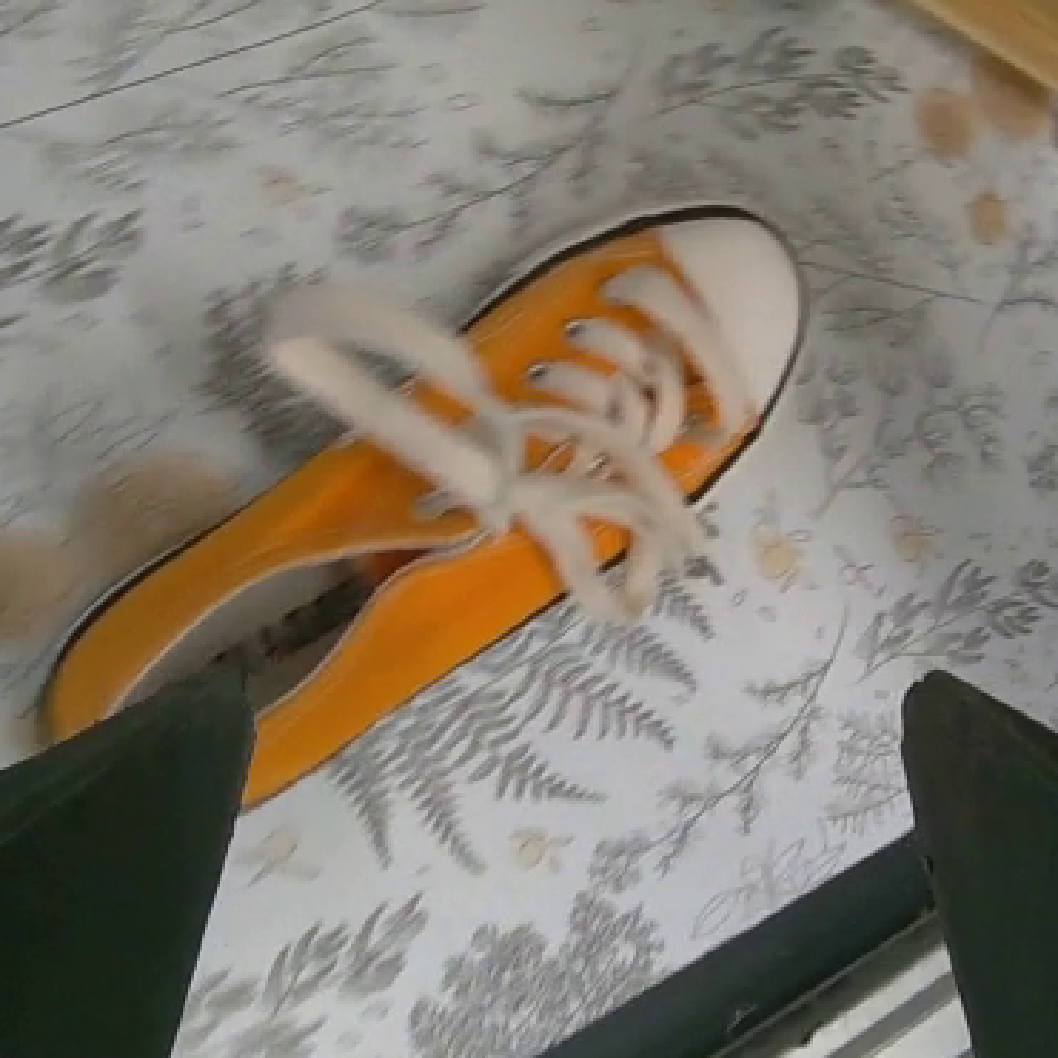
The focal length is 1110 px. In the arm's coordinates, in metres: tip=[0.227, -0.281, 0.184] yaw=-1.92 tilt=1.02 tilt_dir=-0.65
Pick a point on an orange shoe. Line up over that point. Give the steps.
Orange shoe: at (551, 443)
Going straight down, the gripper lands at: (350, 668)
Gap right in the picture: about 0.047 m
Gap up in the picture: about 0.055 m
Picture right, in the arm's axes = (cos(yaw), sin(yaw)) = (cos(-1.92), sin(-1.92)) = (-0.342, -0.940)
Picture up, in the arm's axes = (-sin(yaw), cos(yaw)) = (0.940, -0.342)
Move = gap right * picture right + gap up * picture up = 0.047 * (-0.342, -0.940) + 0.055 * (0.940, -0.342) = (0.036, -0.063) m
New position = tip + move = (0.227, -0.281) + (0.036, -0.063) = (0.263, -0.344) m
Length of the move = sqrt(0.036^2 + (-0.063)^2) = 0.073 m
Lined up before the move (within 0.02 m)? 0.073 >= 0.02, so no
